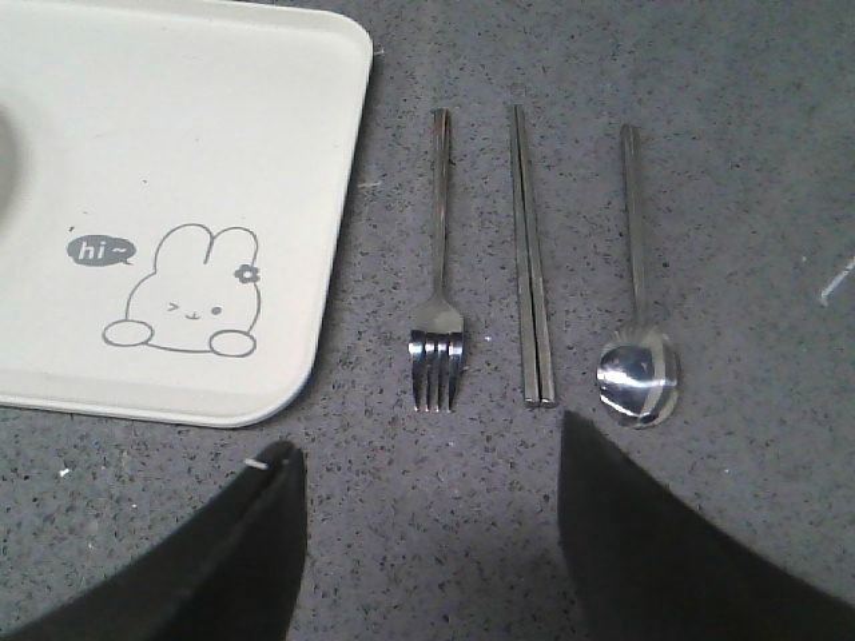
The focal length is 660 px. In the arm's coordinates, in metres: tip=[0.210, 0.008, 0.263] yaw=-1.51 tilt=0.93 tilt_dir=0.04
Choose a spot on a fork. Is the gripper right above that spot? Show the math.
Fork: at (437, 323)
Going straight down, the gripper lands at: (430, 615)
Error right in the picture ≈ 0.005 m
Error up in the picture ≈ 0.124 m
Picture right, in the arm's axes = (cos(yaw), sin(yaw)) = (cos(-1.51), sin(-1.51)) = (0.061, -0.998)
Picture up, in the arm's axes = (-sin(yaw), cos(yaw)) = (0.998, 0.061)
Move = error right × picture right + error up × picture up = 0.005 × (0.061, -0.998) + 0.124 × (0.998, 0.061) = (0.124, 0.003) m
Target = tip + move = (0.210, 0.008) + (0.124, 0.003) = (0.334, 0.011) m
Length of the move = √(0.124² + 0.003²) = 0.124 m
Lined up (within 0.02 m)? 0.124 ≥ 0.02, so no
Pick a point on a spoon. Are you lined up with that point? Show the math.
Spoon: at (639, 363)
Going straight down, the gripper lands at: (430, 615)
Error right in the picture ≈ 0.097 m
Error up in the picture ≈ 0.104 m
Picture right, in the arm's axes = (cos(yaw), sin(yaw)) = (cos(-1.51), sin(-1.51)) = (0.061, -0.998)
Picture up, in the arm's axes = (-sin(yaw), cos(yaw)) = (0.998, 0.061)
Move = error right × picture right + error up × picture up = 0.097 × (0.061, -0.998) + 0.104 × (0.998, 0.061) = (0.110, -0.090) m
Target = tip + move = (0.210, 0.008) + (0.110, -0.090) = (0.320, -0.082) m
Length of the move = √(0.110² + (-0.090)²) = 0.142 m
Lined up (within 0.02 m)? 0.142 ≥ 0.02, so no
